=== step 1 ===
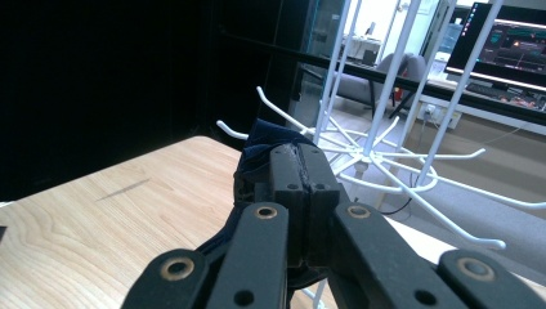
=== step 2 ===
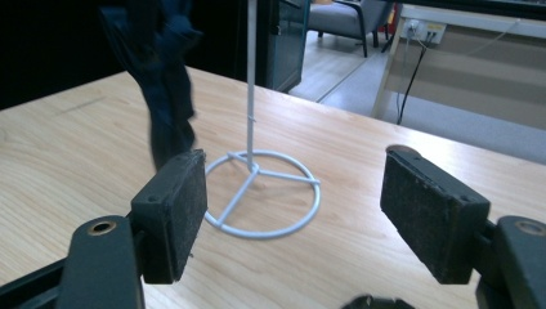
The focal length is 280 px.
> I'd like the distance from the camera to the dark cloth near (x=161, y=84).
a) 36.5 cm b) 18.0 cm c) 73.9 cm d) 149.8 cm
b
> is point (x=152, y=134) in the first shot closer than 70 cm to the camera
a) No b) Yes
a
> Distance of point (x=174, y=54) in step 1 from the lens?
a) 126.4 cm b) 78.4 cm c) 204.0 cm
a
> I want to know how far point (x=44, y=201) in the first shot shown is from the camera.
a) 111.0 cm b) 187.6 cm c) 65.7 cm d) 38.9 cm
d
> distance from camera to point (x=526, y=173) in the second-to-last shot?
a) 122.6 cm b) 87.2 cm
a
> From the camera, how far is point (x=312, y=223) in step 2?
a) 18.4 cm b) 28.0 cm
b
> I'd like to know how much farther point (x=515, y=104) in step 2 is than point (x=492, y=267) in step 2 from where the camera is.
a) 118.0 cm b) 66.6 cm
a
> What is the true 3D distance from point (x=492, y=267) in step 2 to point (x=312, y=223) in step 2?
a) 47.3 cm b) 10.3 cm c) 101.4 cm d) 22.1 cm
d
